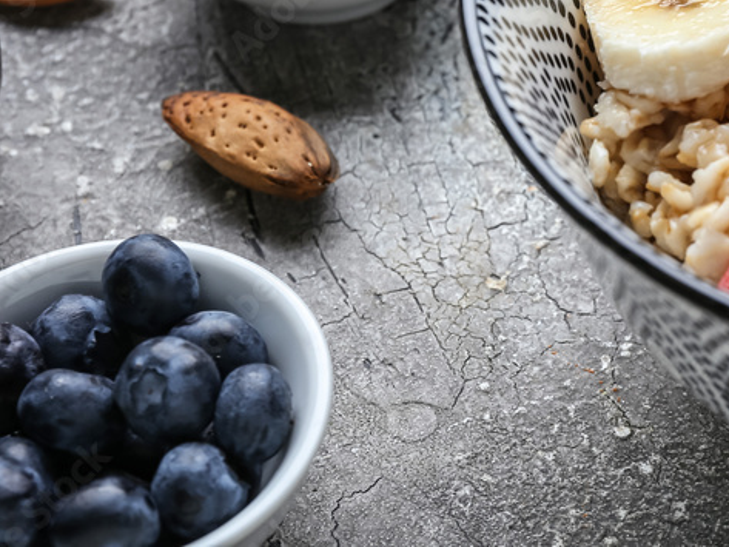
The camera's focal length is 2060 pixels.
Please report the distance between the lens and pixel x=34, y=210.
1: 21.4 cm 2: 35.7 cm 3: 59.5 cm
-> 2
Tell me how far into the scene the almond at x=253, y=142 sits, measured from the camera.
1: 35.1 cm 2: 87.9 cm 3: 55.5 cm 4: 139.2 cm
-> 1
Compute the depth of pixel x=45, y=16 in camera coordinates.
1: 18.8 cm 2: 9.0 cm 3: 82.5 cm 4: 39.4 cm
-> 4
What depth would a depth sensor at the camera report for pixel x=11, y=179?
1: 24.6 cm 2: 36.3 cm
-> 2
Depth of pixel x=355, y=102 from the viewer?
1: 23.6 cm 2: 60.1 cm 3: 37.6 cm
-> 3
